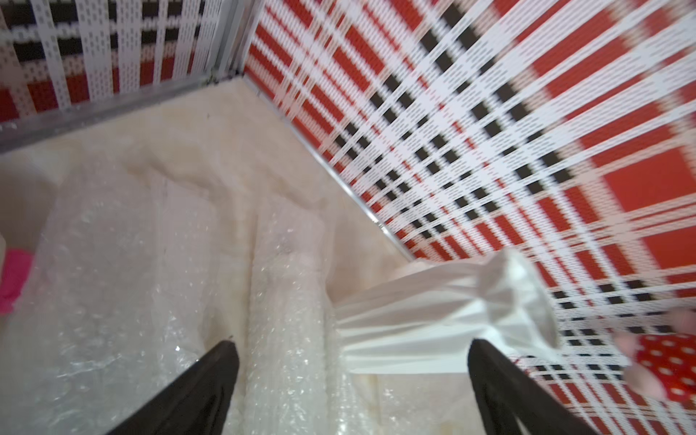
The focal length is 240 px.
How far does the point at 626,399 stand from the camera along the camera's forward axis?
53.0 centimetres

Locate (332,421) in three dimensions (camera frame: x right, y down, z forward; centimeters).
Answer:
(-1.7, 18.8, 23.7)

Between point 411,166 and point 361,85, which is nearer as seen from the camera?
point 361,85

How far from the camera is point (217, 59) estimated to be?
40.2cm

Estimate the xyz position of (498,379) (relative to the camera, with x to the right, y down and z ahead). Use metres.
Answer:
(0.046, 0.048, 0.076)

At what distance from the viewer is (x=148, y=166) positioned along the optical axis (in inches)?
10.68

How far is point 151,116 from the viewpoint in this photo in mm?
294

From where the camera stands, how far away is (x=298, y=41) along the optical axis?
0.38 meters

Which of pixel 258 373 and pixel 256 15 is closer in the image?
pixel 258 373

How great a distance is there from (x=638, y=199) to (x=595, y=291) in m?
0.18

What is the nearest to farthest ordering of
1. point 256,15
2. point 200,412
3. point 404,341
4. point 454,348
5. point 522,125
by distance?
point 200,412
point 454,348
point 404,341
point 522,125
point 256,15

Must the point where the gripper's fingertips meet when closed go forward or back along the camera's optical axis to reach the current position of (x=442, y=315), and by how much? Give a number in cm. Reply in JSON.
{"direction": "forward", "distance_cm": 8.4}

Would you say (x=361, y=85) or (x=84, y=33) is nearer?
(x=84, y=33)

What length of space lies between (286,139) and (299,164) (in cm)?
4.7

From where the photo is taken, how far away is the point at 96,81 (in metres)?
0.29

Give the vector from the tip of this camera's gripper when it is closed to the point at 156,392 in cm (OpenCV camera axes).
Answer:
(-11.9, 5.2, 5.5)

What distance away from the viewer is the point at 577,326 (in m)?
0.48

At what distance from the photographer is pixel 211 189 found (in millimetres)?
302

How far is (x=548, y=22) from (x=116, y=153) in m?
0.48

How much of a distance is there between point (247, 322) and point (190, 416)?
0.692 ft

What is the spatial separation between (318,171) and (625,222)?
0.47 meters

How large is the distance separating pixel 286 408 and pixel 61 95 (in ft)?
1.28

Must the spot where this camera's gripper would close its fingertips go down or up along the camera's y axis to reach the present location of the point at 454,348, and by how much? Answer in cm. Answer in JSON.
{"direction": "down", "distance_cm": 4.0}

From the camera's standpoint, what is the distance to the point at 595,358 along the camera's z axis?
50.8cm

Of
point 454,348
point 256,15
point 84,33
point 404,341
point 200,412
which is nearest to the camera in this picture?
point 200,412

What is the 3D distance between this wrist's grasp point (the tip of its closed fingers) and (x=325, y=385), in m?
0.17

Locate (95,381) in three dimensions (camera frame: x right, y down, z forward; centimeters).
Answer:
(-14.5, 8.9, 13.8)
